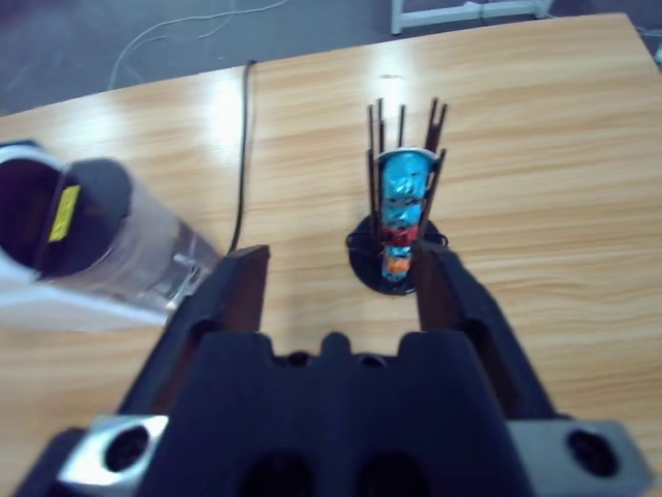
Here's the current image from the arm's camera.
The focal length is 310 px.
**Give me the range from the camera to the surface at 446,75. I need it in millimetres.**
Approximately 449 millimetres.

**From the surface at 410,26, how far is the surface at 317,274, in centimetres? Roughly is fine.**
That's roughly 167 centimetres.

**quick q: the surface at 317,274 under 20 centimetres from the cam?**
no

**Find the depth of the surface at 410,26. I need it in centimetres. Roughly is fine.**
The camera is 149 centimetres from the surface at 410,26.

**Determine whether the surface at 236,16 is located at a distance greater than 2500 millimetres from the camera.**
no

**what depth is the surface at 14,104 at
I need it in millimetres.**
1782 millimetres.

